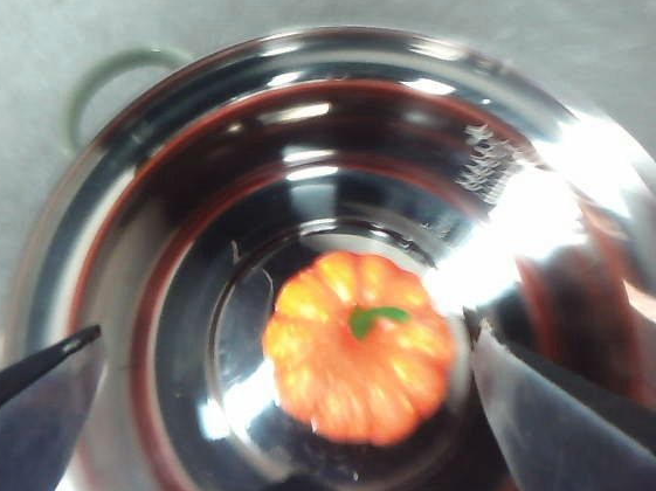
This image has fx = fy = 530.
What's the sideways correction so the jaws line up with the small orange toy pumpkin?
right: 2.7 cm

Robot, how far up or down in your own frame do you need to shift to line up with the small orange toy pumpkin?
down: 3.8 cm

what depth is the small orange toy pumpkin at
about 19.8 cm

